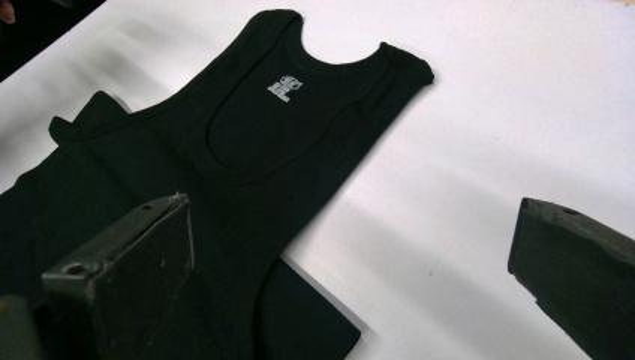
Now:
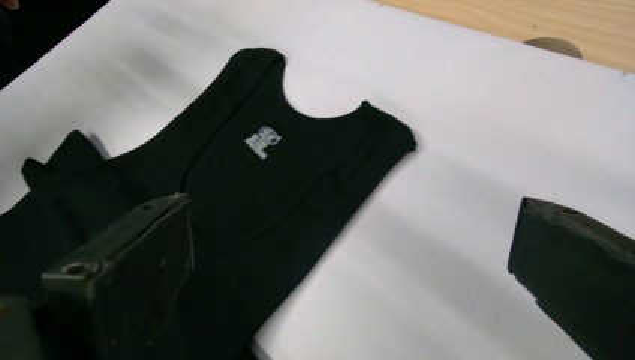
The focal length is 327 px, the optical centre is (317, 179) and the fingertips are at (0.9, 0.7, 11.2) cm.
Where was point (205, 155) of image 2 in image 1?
[229, 102]
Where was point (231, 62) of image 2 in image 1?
[250, 23]
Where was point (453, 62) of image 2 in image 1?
[465, 7]
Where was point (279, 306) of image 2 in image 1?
[308, 222]
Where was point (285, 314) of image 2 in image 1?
[315, 230]
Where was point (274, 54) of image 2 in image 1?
[292, 14]
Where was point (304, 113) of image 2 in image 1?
[324, 60]
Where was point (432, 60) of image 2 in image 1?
[445, 7]
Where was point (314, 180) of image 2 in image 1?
[336, 115]
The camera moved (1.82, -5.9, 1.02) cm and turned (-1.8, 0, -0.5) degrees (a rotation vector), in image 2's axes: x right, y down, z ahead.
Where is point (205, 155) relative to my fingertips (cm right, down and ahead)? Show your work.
Match in image 1: (229, 102)
Lens distortion: small
Corrected for the turn = (229, 102) rotated by (1.8, 0, 0.5) degrees = (229, 90)
Parallax in y = 90 - 155 = -65 px
Pixels from centre = 90 - 179 = -89 px
Depth = (focal length * move down - pixels from centre * move ahead) / parallax = (327 * (-5.9) - (-89) * 1.02) / (-65) = (-1929.3 - (-90.78)) / (-65) = -1838.52 / (-65) = 28.3 cm
Right of the camera = (x - centre x) * depth / focal length = (205 - 317) * 28.3 / 327 = -9.7 cm
Down from the camera = (y - centre y) * depth / focal length = (155 - 179) * 28.3 / 327 = -2.1 cm
Offset = (right, down, depth) - fingertips = (-9.7, -2.1, 28.3) - (0.9, 0.7, 11.2) = (-10.6, -2.8, 17.1) cm
Is that point where the fingertips would close? no
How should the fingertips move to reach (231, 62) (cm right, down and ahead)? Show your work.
Match in image 1: (250, 23)
Lens distortion: small
Corrected for the turn = (250, 23) rotated by (1.8, 0, 0.5) degrees = (250, 10)
Parallax in y = 10 - 62 = -52 px
Pixels from centre = 10 - 179 = -169 px
Depth = (focal length * move down - pixels from centre * move ahead) / parallax = (327 * (-5.9) - (-169) * 1.02) / (-52) = (-1929.3 - (-172.38)) / (-52) = -1756.92 / (-52) = 33.8 cm
Right of the camera = (x - centre x) * depth / focal length = (231 - 317) * 33.8 / 327 = -8.9 cm
Down from the camera = (y - centre y) * depth / focal length = (62 - 179) * 33.8 / 327 = -12.1 cm
Offset = (right, down, depth) - fingertips = (-8.9, -12.1, 33.8) - (0.9, 0.7, 11.2) = (-9.8, -12.8, 22.6) cm
Is that point where the fingertips would close? no
